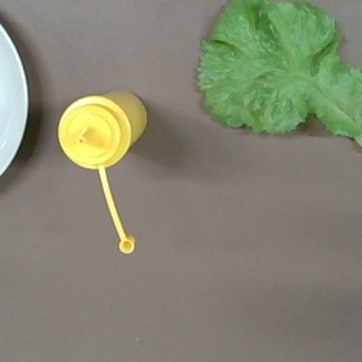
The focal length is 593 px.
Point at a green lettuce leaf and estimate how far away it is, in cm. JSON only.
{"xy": [286, 84], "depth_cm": 49.2}
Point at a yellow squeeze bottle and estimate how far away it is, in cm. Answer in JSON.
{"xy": [100, 130], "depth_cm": 37.2}
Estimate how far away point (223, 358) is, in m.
0.558
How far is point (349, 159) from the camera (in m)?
0.516
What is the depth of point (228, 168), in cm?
52.4
